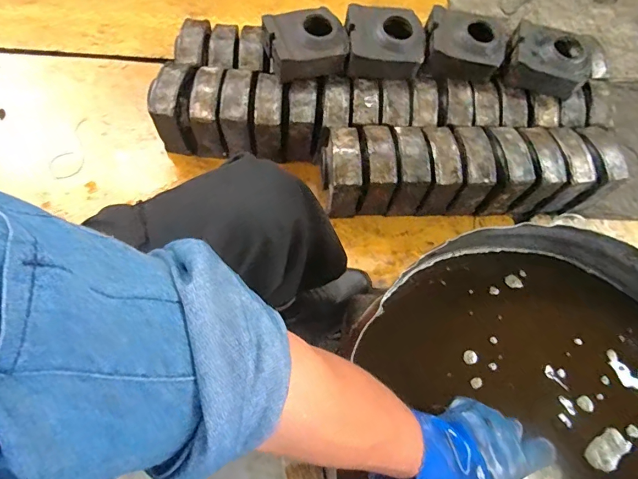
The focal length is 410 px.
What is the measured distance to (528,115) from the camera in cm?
103.1

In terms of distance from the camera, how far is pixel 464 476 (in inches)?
14.76

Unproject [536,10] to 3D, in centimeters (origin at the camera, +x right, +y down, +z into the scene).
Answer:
(78.4, -82.4, 146.7)

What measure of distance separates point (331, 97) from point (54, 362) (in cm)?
93.5

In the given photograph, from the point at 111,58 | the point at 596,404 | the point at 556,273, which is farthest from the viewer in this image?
the point at 111,58

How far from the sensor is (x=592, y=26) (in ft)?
4.842

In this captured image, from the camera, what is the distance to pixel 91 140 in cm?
113.9

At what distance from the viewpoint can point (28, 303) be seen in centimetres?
14.7

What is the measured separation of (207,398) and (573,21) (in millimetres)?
1826

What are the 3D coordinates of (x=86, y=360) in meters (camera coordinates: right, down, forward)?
(-0.093, 0.048, 0.162)

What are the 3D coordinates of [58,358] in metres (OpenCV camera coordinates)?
(-0.100, 0.046, 0.157)

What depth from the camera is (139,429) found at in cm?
18.7

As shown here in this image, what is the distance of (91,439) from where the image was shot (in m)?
0.174

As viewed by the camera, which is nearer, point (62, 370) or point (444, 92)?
point (62, 370)

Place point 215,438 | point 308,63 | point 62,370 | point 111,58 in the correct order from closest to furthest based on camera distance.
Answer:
point 62,370
point 215,438
point 308,63
point 111,58

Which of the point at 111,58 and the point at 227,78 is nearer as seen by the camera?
the point at 227,78

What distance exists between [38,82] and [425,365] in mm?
1347

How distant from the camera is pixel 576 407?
22.88 inches

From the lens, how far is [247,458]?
784 millimetres

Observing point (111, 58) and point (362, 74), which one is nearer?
point (362, 74)

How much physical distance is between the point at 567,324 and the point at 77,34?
153.2cm

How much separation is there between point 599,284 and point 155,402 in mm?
716

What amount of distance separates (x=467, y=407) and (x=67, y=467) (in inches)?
16.45
